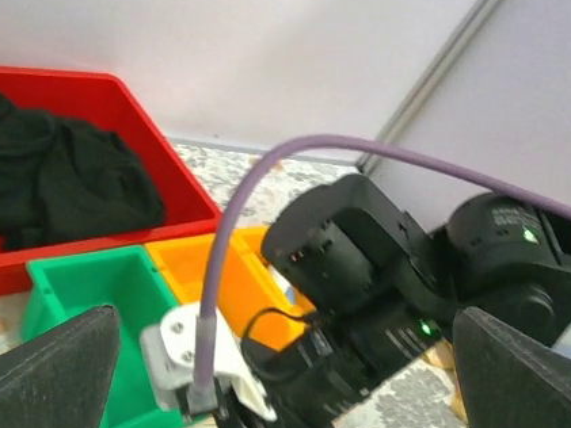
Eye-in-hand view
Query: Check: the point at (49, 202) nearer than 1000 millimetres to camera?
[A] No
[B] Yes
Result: [B]
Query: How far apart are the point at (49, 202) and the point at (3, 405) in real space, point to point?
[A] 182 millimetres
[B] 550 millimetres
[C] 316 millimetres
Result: [B]
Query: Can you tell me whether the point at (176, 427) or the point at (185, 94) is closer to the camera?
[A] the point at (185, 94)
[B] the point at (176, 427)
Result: [B]
